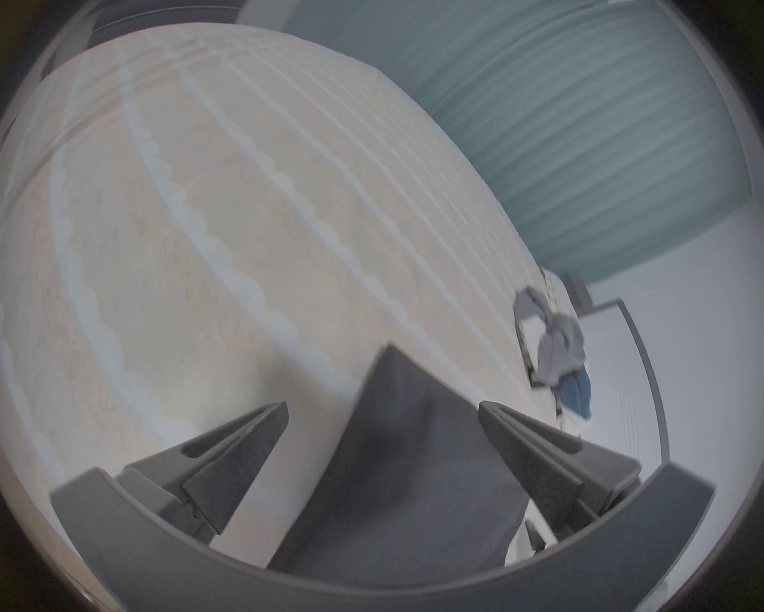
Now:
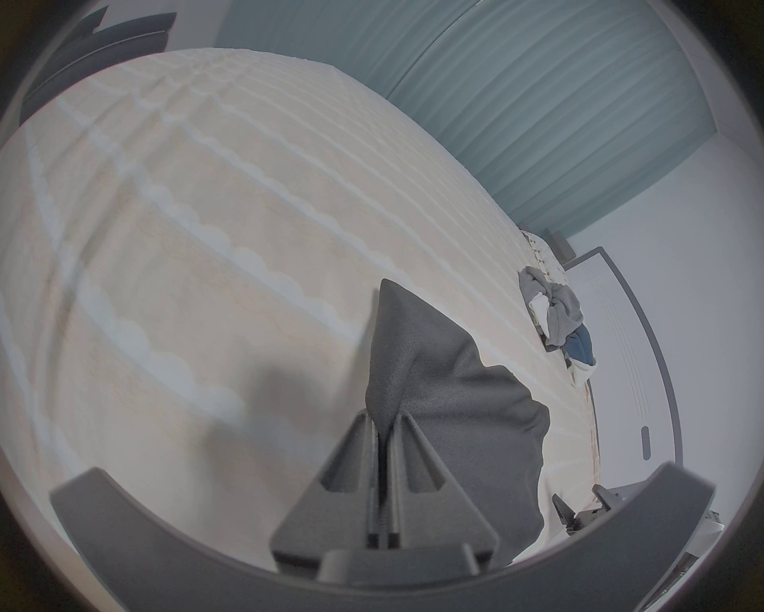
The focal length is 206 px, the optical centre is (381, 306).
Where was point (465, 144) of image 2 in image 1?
[496, 169]
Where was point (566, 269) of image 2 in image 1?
[580, 318]
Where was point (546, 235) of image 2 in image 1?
[565, 278]
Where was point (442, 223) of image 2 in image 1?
[414, 194]
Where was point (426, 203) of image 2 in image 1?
[401, 172]
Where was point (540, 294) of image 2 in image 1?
[536, 317]
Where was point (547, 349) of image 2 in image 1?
[533, 387]
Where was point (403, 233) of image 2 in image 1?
[340, 173]
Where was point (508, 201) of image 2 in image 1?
[531, 236]
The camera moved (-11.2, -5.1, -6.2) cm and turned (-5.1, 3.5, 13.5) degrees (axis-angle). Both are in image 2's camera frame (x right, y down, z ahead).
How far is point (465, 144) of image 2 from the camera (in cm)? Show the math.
In image 1: (496, 169)
Lens distortion: too large to triangulate
Depth by eye ≈ 107.6 cm
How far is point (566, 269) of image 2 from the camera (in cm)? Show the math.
In image 1: (580, 318)
Lens distortion: too large to triangulate
Depth by eye ≈ 118.2 cm
